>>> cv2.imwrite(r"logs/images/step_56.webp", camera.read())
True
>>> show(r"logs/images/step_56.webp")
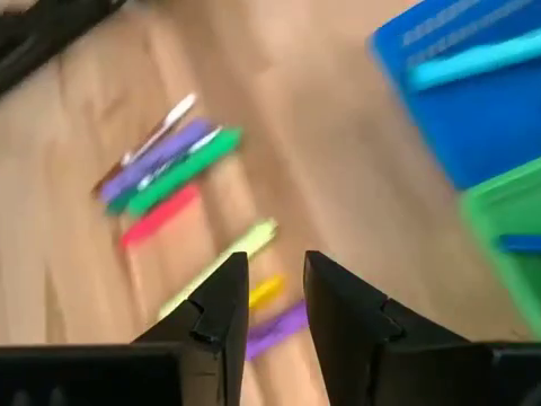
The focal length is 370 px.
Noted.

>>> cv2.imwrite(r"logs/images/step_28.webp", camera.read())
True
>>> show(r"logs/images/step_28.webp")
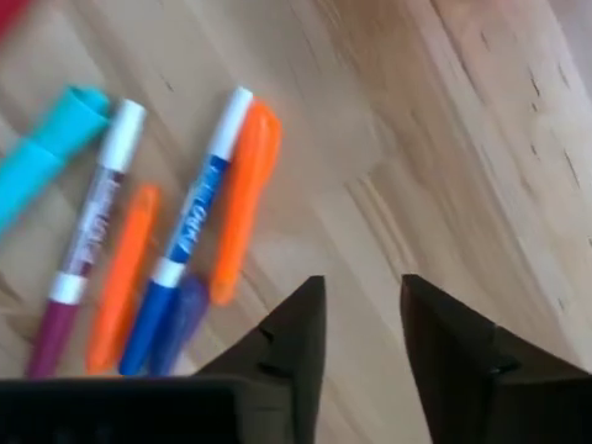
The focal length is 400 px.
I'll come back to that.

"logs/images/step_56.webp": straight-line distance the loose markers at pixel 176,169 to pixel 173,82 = 9.7 centimeters
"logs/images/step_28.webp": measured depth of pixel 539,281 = 19.0 centimeters
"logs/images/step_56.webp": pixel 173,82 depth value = 35.3 centimeters
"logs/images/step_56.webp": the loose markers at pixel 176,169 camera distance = 31.7 centimeters
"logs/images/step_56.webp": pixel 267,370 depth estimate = 27.3 centimeters
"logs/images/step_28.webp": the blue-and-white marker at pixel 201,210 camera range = 17.3 centimeters
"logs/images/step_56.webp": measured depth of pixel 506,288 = 23.3 centimeters
